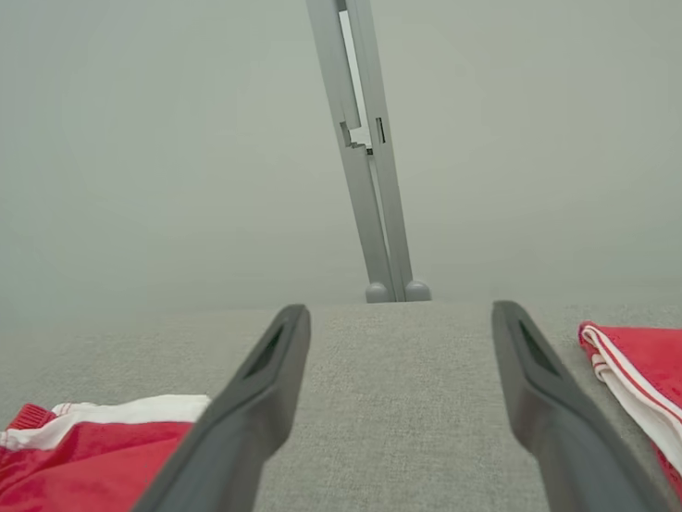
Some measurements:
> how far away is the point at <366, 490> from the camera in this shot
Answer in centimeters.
About 24.0 centimeters.
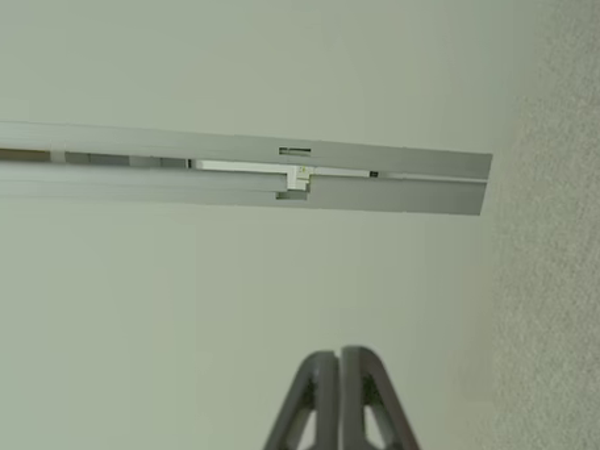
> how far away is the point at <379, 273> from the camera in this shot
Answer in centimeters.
About 80.4 centimeters.
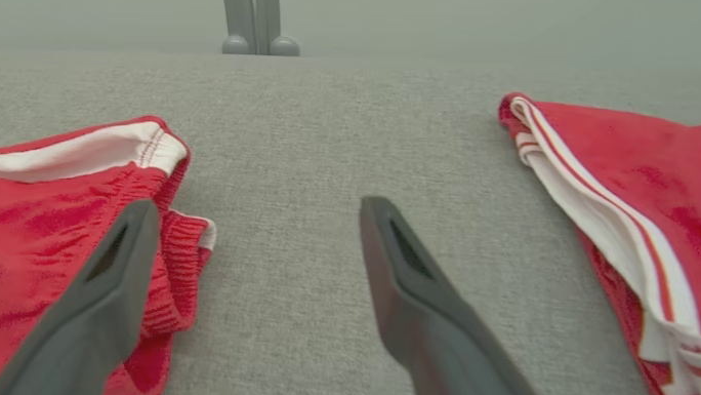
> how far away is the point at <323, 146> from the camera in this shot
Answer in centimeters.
About 29.6 centimeters.
